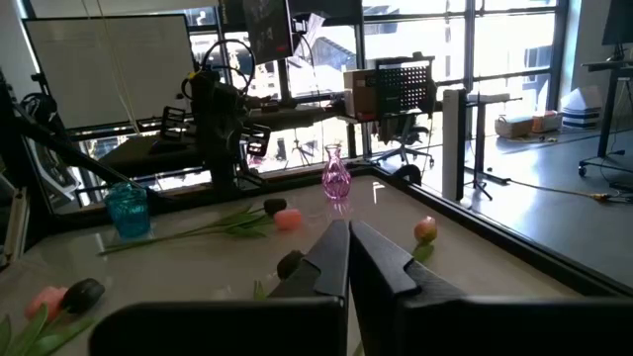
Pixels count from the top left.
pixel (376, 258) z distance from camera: 7.5 cm
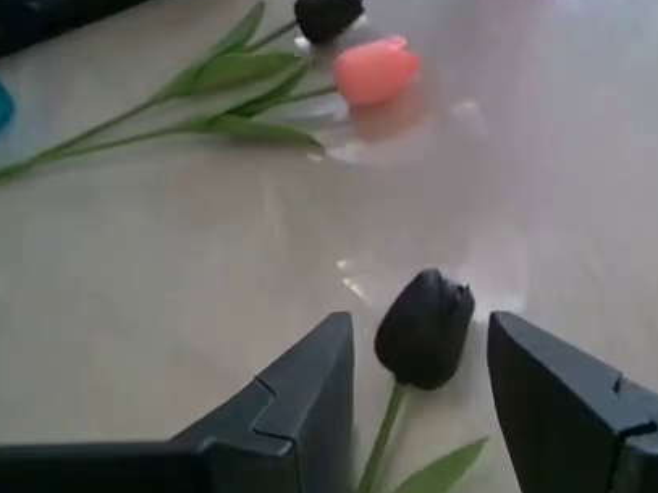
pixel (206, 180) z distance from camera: 31.6 cm
